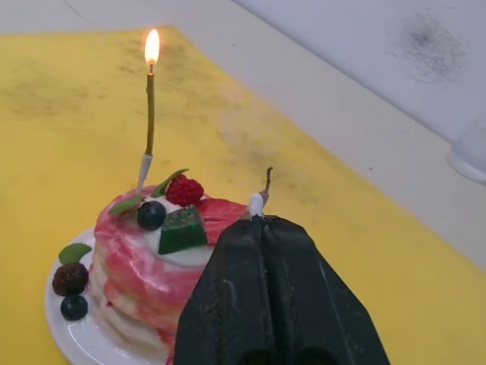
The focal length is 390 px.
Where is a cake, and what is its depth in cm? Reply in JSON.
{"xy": [157, 235], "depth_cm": 18.4}
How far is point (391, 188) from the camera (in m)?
0.448
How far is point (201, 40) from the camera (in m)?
0.628
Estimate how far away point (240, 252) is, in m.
0.075
